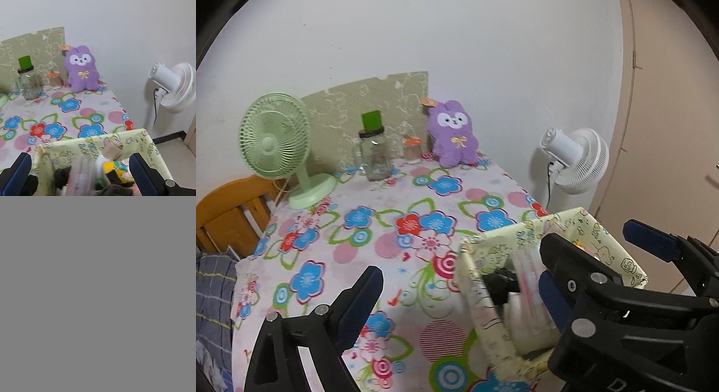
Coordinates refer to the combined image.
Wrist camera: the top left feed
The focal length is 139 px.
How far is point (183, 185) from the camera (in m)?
0.781
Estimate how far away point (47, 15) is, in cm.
49.1
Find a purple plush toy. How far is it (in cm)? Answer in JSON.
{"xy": [82, 70], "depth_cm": 54.7}
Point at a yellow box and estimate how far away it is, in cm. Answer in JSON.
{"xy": [149, 143], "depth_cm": 20.6}
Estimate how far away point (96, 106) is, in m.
0.478
